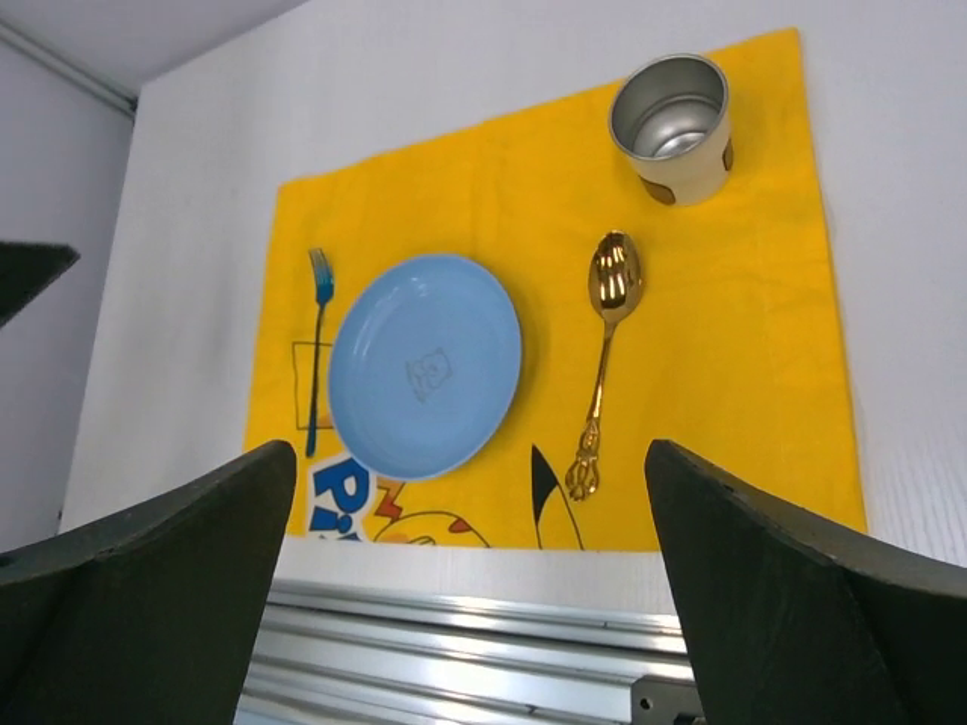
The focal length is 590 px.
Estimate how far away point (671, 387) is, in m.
0.425
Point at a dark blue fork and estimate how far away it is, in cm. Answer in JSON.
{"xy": [321, 265], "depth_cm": 62.8}
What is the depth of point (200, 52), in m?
0.854
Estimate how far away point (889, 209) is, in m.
0.384
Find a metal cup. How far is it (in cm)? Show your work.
Position in the image: (670, 124)
Opposite edges: (666, 57), (674, 203)
Span in the image = √((674 - 666)² + (203 - 57)²) = 146 px
Physical span ≈ 10.0 cm
Distance from the camera = focal length × physical span / span in the image = 590 × 10.0 / 146 = 40.4 cm
